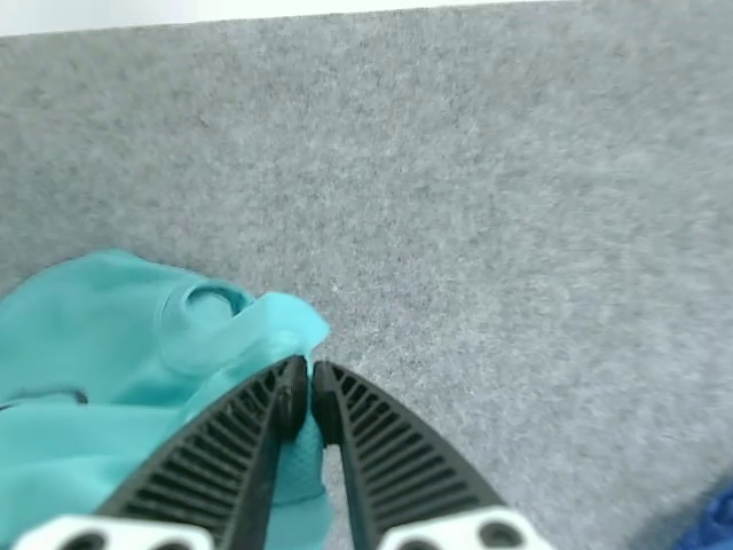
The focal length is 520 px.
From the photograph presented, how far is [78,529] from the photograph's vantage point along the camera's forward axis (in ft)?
0.23

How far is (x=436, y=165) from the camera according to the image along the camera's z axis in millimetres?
367

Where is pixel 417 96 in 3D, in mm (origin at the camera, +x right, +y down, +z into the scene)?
(43, -128, 389)

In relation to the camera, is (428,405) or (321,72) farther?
(321,72)

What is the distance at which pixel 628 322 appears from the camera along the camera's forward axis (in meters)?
0.33

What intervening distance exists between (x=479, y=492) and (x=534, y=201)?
0.992 ft

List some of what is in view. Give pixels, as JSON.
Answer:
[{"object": "teal shirt", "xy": [138, 379]}]

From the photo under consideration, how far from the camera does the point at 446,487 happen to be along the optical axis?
8.4 centimetres

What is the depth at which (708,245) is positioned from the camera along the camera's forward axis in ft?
1.12

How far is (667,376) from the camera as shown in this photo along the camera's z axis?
31.3cm

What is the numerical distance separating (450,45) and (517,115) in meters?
0.08

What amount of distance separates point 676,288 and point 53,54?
48.6 cm

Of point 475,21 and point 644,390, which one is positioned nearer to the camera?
point 644,390

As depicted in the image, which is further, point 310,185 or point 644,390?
point 310,185

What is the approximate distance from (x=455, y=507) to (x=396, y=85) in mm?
358

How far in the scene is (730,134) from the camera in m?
0.37

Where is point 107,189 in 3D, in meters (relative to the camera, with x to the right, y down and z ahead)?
(-0.176, -0.055, 0.365)

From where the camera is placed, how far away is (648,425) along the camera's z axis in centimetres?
30.3
